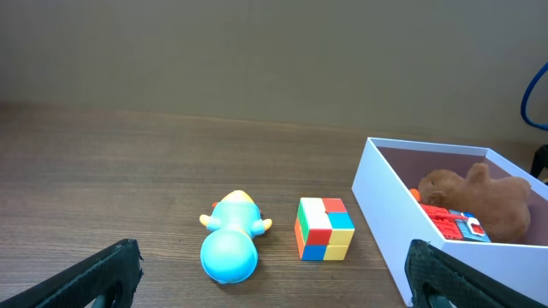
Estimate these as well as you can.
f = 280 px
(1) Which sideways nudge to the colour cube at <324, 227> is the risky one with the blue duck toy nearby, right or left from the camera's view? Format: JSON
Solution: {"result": "left"}
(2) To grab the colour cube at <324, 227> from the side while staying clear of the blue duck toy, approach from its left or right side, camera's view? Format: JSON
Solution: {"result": "right"}
